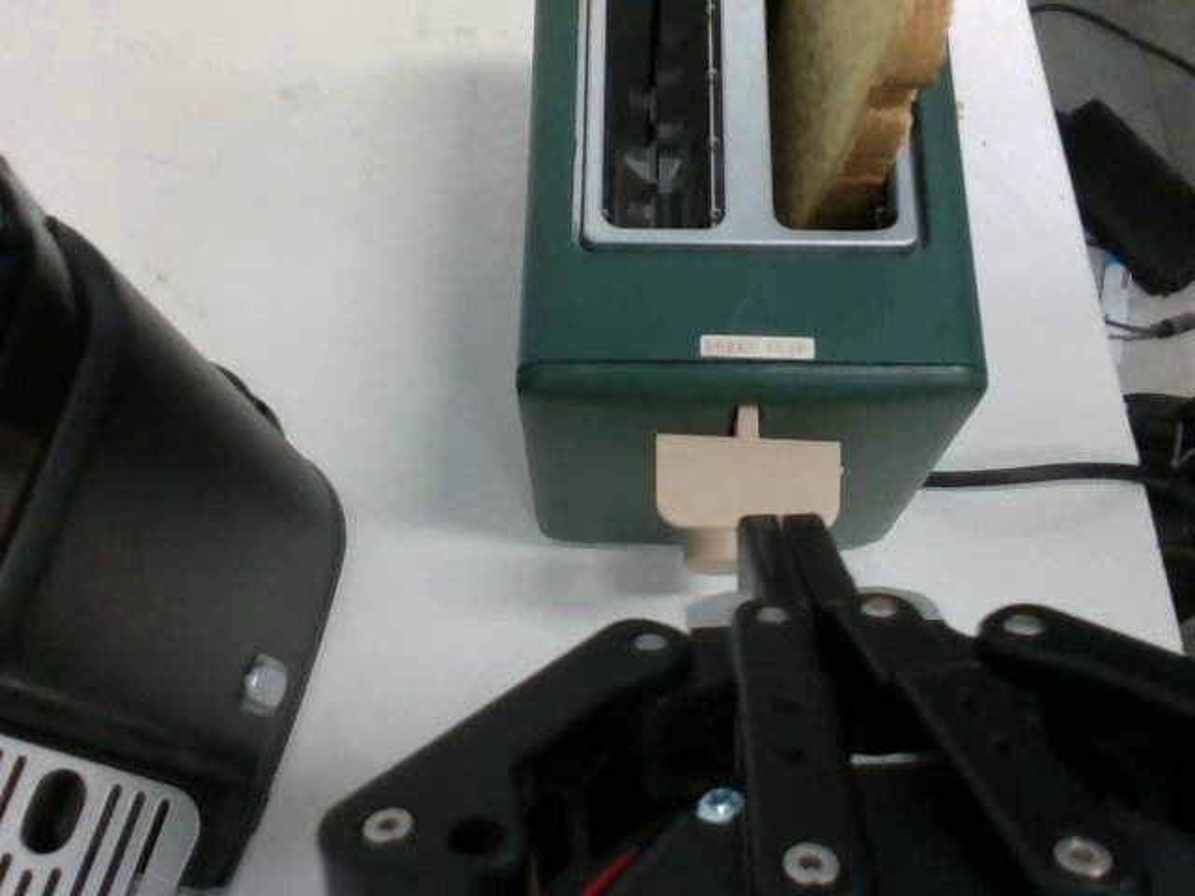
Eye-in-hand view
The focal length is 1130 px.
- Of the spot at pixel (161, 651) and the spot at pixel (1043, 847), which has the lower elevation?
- The spot at pixel (161, 651).
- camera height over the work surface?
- Approximately 0.420 metres.
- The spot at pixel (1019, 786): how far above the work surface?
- Approximately 0.313 metres.
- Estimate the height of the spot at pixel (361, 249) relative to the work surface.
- Approximately 0.000 metres.
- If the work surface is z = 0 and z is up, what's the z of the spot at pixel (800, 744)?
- Approximately 0.305 metres.
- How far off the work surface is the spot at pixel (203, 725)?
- Approximately 0.083 metres.
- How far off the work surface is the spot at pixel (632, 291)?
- Approximately 0.159 metres.
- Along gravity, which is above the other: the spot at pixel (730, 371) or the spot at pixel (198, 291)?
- The spot at pixel (730, 371).
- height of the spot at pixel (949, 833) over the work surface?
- Approximately 0.305 metres.
